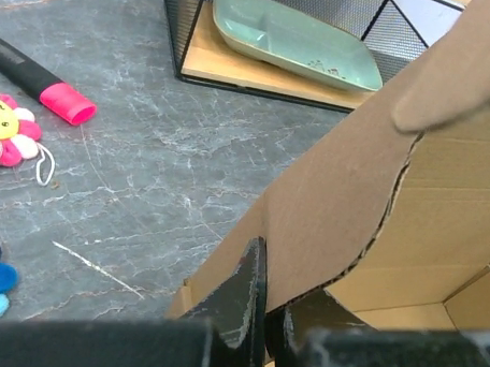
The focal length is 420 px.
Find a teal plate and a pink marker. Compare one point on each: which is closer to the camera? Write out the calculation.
Teal plate: pixel (262, 28), depth ≈ 50.9 cm
Pink marker: pixel (18, 68), depth ≈ 32.9 cm
Depths: 32.9 < 50.9
Closer to the camera: pink marker
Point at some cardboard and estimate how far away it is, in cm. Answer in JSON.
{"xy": [405, 250], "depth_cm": 26.5}
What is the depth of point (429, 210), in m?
0.23
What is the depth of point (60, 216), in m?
0.28
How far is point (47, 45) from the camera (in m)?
0.38
